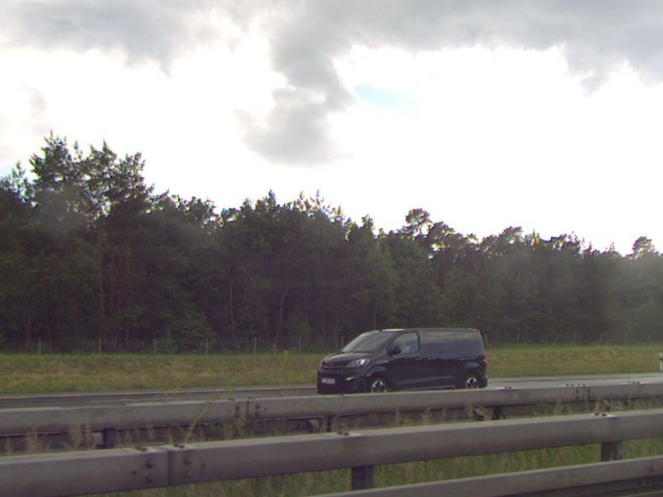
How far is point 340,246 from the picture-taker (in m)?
60.6

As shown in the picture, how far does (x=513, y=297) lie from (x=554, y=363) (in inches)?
656

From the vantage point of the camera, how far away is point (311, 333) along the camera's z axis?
195 feet

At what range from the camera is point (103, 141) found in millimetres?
52529

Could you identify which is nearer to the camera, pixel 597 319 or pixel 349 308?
pixel 349 308

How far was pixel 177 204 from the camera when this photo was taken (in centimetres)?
5987

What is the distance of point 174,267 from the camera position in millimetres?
58652

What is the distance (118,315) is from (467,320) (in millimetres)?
30036

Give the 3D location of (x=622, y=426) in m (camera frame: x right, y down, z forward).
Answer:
(1.78, 1.06, 5.17)

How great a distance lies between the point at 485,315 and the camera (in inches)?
2662

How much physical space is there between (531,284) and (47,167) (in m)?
40.9

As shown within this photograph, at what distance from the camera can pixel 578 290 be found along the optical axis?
263 feet

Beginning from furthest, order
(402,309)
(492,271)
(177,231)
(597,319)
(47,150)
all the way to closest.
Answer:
1. (597,319)
2. (492,271)
3. (402,309)
4. (177,231)
5. (47,150)

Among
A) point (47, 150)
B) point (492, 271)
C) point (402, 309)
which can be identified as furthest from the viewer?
point (492, 271)

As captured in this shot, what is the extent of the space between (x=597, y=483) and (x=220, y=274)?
5264 centimetres

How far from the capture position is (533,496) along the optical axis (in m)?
4.39

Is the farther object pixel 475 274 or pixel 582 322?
pixel 582 322

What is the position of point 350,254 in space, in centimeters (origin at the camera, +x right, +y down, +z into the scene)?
(127, 47, 5945)

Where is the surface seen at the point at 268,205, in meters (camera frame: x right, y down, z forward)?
(-4.65, -3.00, 59.34)

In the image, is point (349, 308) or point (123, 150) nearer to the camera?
point (123, 150)

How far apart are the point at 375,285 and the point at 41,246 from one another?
78.8 feet

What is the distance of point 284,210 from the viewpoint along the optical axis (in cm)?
5720

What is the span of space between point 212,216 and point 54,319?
623 inches
